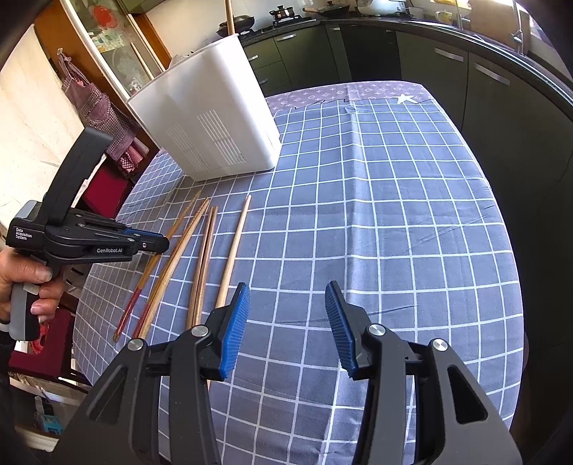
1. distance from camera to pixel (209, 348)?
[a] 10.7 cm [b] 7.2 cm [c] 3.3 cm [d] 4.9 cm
b
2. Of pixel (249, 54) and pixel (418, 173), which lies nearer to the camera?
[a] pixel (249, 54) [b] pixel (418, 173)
b
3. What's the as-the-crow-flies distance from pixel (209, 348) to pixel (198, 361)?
0.9 cm
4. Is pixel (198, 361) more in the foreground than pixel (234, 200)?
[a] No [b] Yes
b
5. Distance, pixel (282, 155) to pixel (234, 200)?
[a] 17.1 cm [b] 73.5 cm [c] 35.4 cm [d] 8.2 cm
d
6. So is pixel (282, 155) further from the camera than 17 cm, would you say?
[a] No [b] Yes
b
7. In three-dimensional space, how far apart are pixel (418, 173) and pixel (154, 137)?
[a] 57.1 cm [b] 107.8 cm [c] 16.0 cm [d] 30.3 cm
d
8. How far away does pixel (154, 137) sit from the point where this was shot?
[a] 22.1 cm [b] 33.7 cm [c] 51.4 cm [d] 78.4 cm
a
